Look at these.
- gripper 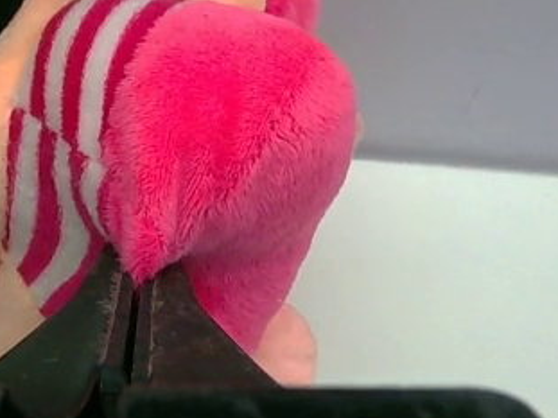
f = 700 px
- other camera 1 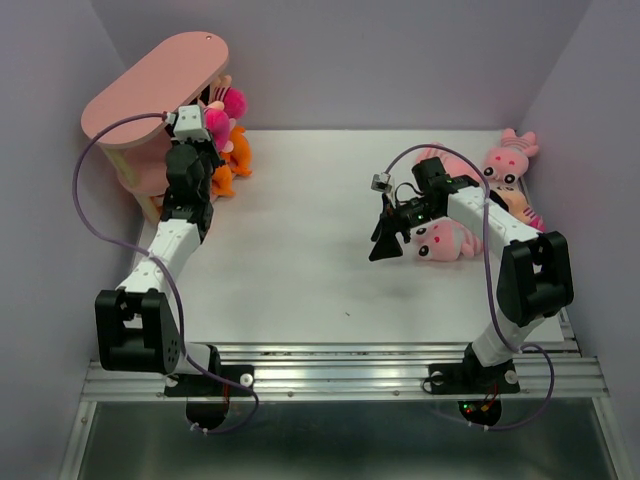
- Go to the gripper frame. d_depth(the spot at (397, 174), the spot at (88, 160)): 44.7 cm
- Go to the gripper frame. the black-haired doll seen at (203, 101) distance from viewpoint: 13.1 cm
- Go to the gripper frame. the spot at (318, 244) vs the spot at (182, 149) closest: the spot at (182, 149)
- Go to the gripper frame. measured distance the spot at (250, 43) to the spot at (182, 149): 2.9 cm
